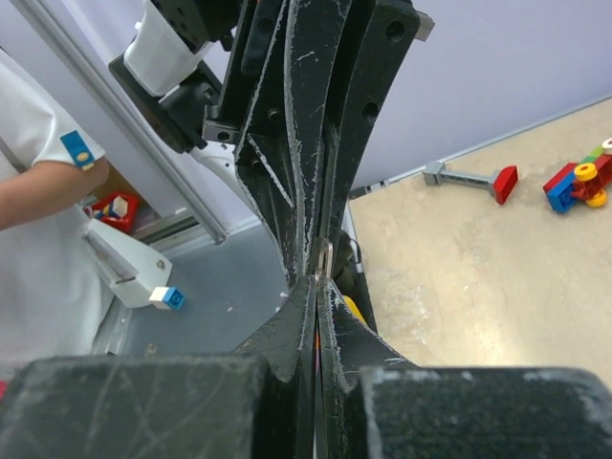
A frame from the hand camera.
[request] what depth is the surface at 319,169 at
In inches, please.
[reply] Approximately 6.7 inches
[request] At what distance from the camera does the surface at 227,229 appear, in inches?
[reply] Approximately 36.6 inches
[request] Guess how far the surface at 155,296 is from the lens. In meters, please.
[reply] Approximately 0.834 meters
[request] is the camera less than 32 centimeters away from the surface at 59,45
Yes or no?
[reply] No
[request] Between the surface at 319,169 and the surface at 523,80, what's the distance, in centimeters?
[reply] Approximately 75.0 centimeters
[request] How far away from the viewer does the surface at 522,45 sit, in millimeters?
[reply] Approximately 710 millimeters
